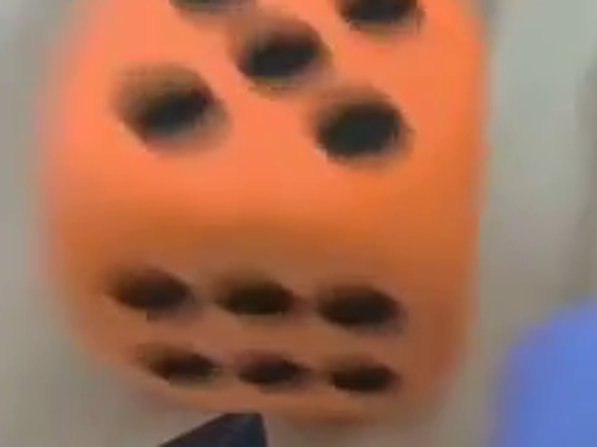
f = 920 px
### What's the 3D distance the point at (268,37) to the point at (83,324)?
Roughly 6.7 cm

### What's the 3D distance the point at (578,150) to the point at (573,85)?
Roughly 2.6 cm

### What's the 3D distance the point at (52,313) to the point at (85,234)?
Roughly 8.0 cm

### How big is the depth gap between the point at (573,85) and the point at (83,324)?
Roughly 8.7 cm

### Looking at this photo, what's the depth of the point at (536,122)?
Roughly 27.1 cm

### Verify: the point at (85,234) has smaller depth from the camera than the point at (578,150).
Yes

